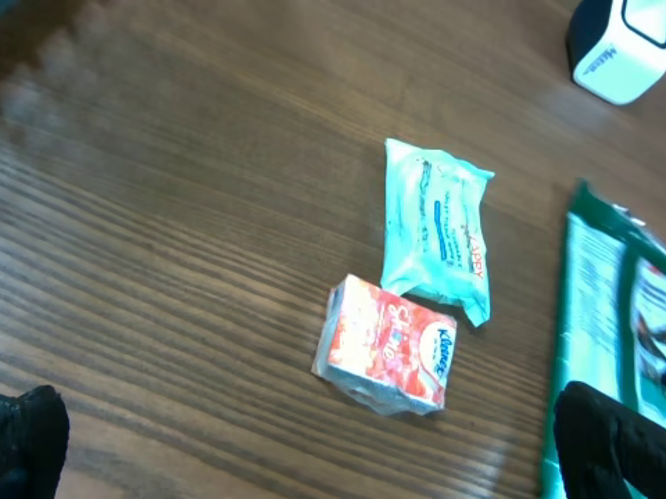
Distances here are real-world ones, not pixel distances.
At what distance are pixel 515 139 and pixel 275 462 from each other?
13.67 inches

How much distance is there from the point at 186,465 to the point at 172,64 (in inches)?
9.60

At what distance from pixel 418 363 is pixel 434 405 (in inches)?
0.93

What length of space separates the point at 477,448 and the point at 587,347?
124 mm

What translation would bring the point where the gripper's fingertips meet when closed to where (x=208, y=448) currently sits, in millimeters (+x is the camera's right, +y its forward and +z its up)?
(-56, 116, -61)

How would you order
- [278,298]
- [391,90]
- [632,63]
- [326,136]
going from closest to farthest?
[278,298] → [326,136] → [391,90] → [632,63]

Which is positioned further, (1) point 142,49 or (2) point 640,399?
(2) point 640,399

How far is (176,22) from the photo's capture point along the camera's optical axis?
1.026 feet

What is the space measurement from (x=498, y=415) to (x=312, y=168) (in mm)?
200

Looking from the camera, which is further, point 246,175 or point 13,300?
point 246,175

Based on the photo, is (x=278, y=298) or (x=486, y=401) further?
(x=486, y=401)

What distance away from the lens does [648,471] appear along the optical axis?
0.213ft

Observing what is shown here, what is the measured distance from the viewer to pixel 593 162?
45.7cm

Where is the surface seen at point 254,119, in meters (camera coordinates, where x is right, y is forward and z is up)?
(-0.053, 0.304, 0.088)

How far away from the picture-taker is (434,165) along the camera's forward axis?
31.7cm

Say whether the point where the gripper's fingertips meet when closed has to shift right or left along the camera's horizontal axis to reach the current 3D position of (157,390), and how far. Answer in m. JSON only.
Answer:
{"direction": "left", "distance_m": 0.081}

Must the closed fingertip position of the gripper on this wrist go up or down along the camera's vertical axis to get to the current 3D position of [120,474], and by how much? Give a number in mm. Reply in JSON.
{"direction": "down", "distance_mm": 65}

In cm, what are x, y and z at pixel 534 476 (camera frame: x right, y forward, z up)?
(12.4, 27.8, -14.0)

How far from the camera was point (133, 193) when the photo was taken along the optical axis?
0.248 metres

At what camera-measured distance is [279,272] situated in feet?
0.868

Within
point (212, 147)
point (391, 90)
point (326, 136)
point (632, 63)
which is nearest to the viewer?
point (212, 147)

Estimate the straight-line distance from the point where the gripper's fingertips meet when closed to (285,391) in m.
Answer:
0.150

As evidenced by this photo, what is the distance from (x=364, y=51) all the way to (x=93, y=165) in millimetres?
243

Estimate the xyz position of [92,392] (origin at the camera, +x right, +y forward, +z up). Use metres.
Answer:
(-0.110, 0.201, -0.065)

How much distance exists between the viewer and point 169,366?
219mm

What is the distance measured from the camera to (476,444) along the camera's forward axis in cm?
27.1

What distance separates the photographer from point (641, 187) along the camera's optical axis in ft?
1.556
